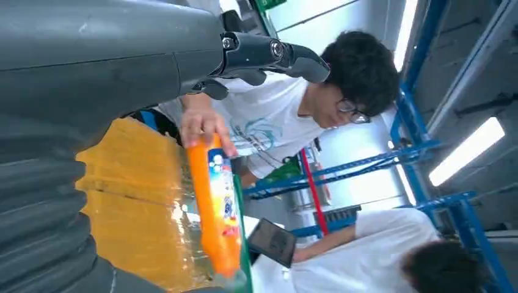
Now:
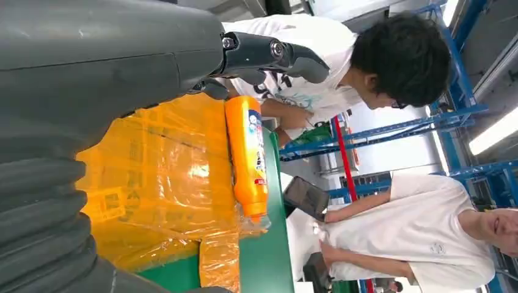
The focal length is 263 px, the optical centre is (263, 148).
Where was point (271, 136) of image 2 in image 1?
[234, 179]
